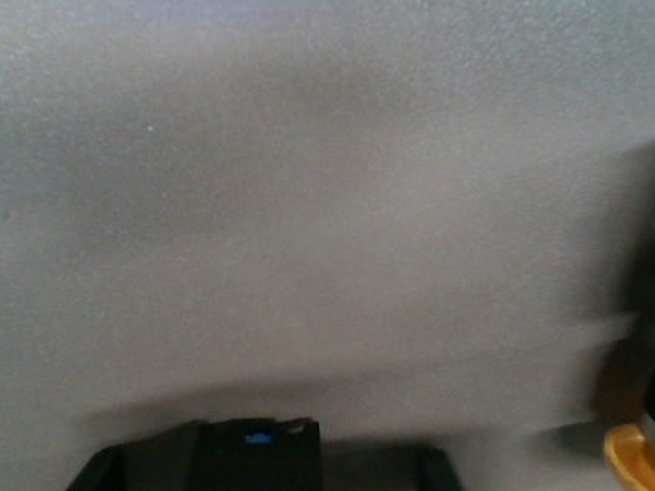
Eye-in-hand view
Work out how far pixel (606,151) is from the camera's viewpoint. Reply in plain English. Maybe 13 centimeters.
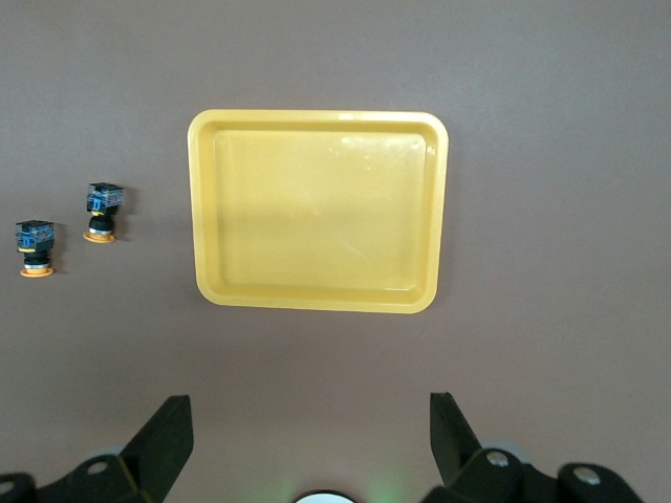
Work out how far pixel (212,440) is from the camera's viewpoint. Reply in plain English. Maybe 66 centimeters.
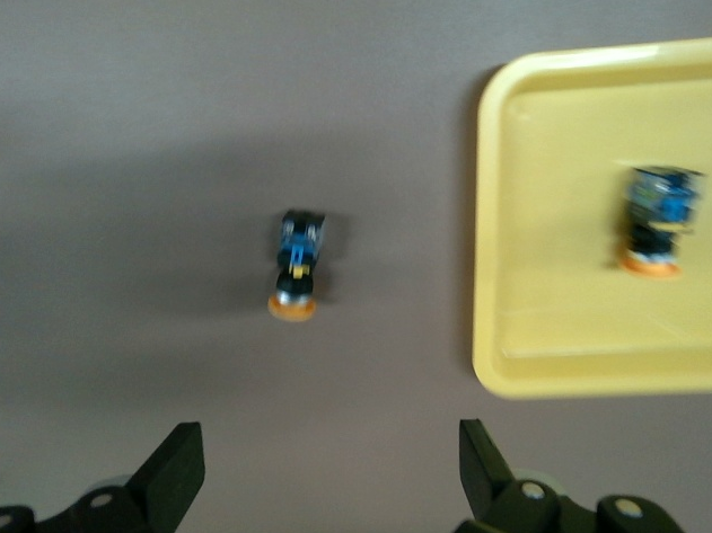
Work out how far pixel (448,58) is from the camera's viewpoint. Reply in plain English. Maybe 30 centimeters.
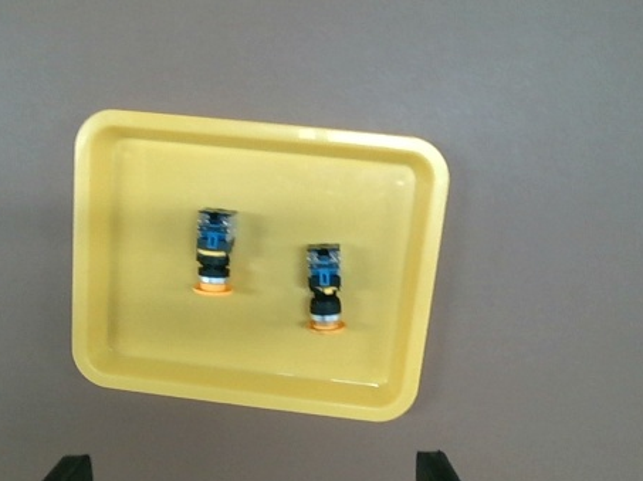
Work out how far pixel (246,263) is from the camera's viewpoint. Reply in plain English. Maybe 52 centimeters.
